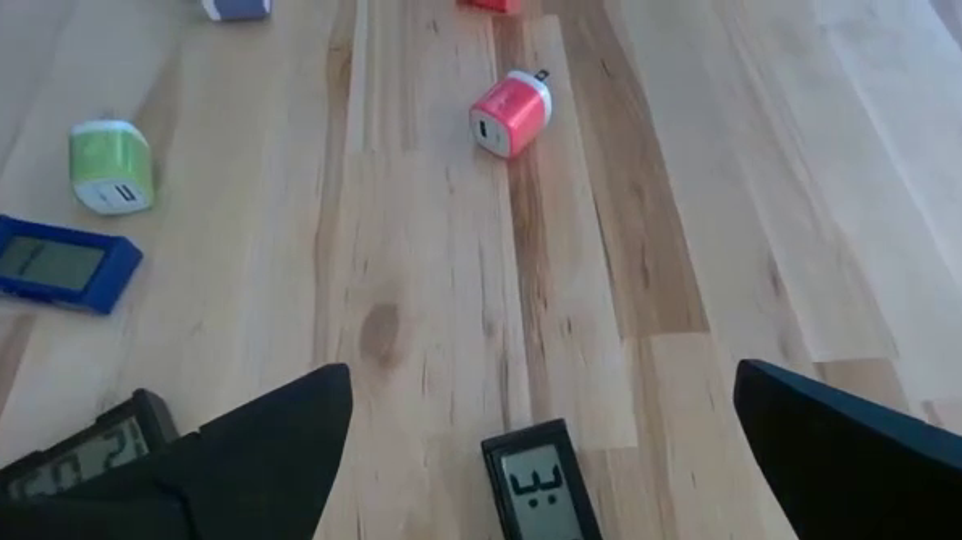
If a card slides sideways across the lens and the blue display near (50, 264) is still visible after the small black clock near (534, 526) is hidden, which side did the card come from, right or left?
Options: left | right
-> right
If objects are stored in an array ordered by image column, with index 0 at the left, which gets index 0: the blue display near (50, 264) or the pink block near (508, 112)?
Options: the blue display | the pink block
-> the blue display
